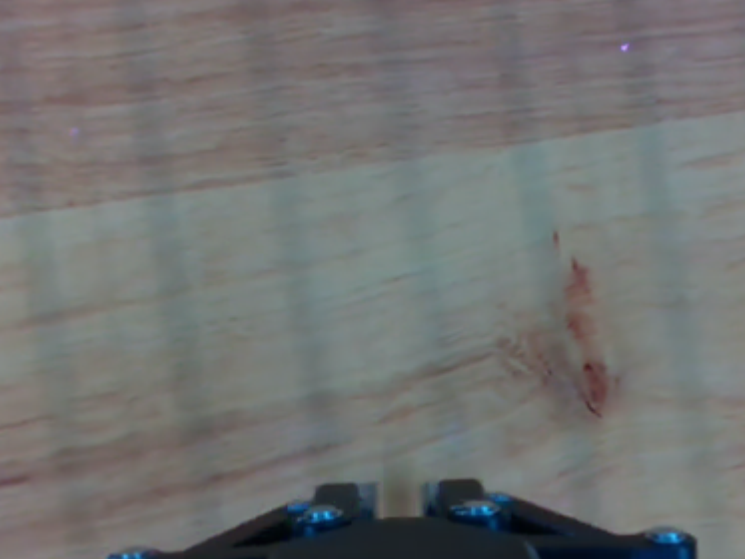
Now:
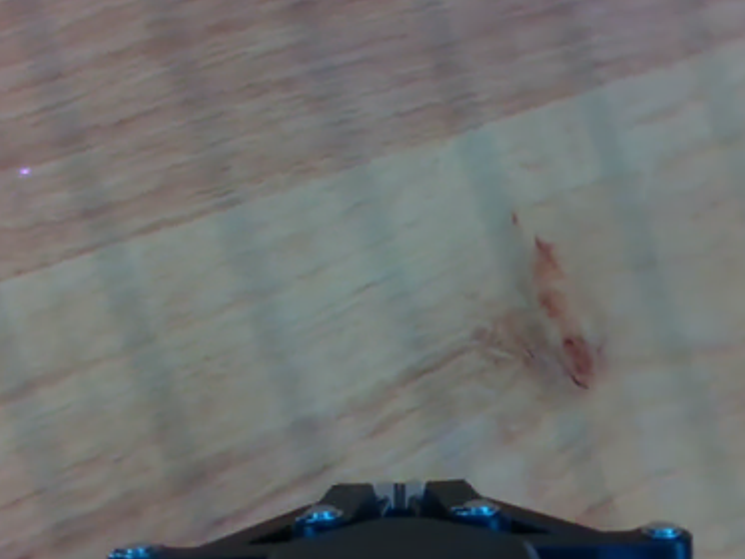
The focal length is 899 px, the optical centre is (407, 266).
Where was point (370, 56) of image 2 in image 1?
[441, 57]
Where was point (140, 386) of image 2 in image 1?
[165, 334]
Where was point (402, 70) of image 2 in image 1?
[469, 75]
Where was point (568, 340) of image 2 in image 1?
[588, 365]
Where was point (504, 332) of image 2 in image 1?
[527, 346]
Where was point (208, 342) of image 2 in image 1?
[237, 303]
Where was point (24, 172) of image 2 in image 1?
[91, 111]
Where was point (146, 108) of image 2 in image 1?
[219, 70]
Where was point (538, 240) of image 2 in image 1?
[574, 262]
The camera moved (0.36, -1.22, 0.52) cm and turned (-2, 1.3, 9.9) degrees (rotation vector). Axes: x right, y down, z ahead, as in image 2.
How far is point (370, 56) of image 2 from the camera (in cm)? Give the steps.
In image 1: (441, 57)
Lens distortion: small
Corrected for the turn = (441, 57) rotated by (2, -1.3, -9.9) degrees = (381, 23)
Shift in y = 23 - 56 = -33 px
Pixels from centre = 23 - 266 = -243 px
Depth = (focal length × move down - pixels from centre × move ahead) / shift = (899 × (-1.22) - (-243) × 0.52) / (-33) = (-1096.78 - (-126.36)) / (-33) = -970.42 / (-33) = 29.4 cm
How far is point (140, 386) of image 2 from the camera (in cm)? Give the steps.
In image 1: (165, 334)
Lens distortion: small
Corrected for the turn = (165, 334) rotated by (2, -1.3, -9.9) degrees = (156, 345)
Shift in y = 345 - 386 = -41 px
Pixels from centre = 345 - 266 = 79 px
Depth = (focal length × move down - pixels from centre × move ahead) / shift = (899 × (-1.22) - 79 × 0.52) / (-41) = (-1096.78 - 41.08) / (-41) = -1137.86 / (-41) = 27.8 cm
